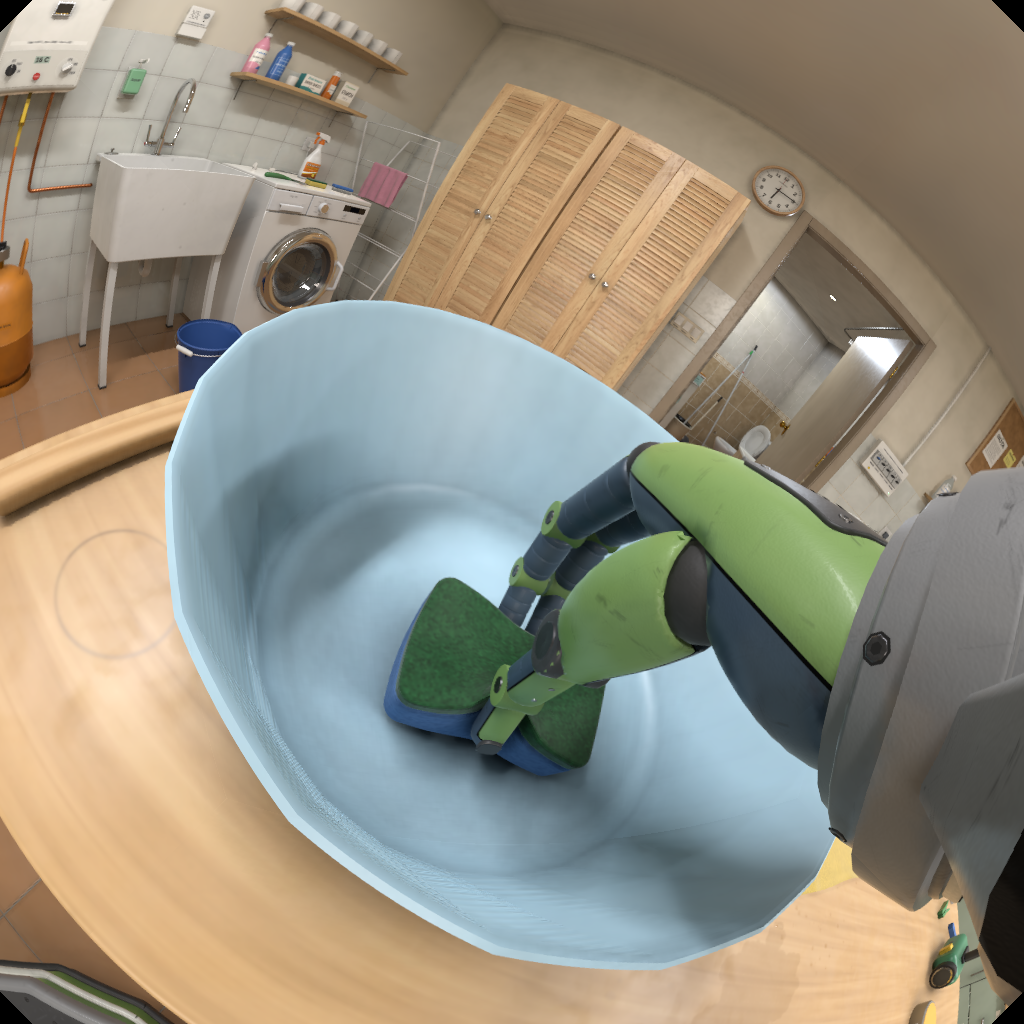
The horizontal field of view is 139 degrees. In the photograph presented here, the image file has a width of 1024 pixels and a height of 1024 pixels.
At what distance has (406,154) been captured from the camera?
2.06 m

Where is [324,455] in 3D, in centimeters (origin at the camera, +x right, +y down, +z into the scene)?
(-9.7, -2.9, 20.3)

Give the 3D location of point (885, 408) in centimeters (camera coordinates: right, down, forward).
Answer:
(209.5, -58.0, 166.8)

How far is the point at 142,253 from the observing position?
0.86 meters

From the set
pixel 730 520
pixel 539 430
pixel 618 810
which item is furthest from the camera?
pixel 539 430

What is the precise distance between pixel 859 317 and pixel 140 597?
4167 millimetres

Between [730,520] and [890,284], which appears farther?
[890,284]

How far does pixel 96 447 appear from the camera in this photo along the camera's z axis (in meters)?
0.15

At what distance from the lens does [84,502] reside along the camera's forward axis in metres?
0.14

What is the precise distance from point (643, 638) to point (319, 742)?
13.8 centimetres

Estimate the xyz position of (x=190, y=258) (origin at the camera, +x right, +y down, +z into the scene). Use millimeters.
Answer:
(-1645, -1297, 1443)

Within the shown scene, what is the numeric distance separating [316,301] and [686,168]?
1927 mm

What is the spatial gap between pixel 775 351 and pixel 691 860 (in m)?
5.23

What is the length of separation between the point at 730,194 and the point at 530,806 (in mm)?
2172

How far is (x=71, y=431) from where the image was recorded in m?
0.15

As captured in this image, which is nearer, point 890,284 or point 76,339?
point 76,339

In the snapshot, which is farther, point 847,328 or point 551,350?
point 847,328

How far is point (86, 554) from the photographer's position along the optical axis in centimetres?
12.6

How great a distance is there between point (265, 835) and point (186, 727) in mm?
51

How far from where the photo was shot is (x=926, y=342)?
140.2cm

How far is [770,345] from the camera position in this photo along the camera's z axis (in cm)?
390.7

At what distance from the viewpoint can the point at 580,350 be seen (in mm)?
1935

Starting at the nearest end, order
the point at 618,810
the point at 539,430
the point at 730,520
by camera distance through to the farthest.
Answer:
the point at 730,520 < the point at 618,810 < the point at 539,430
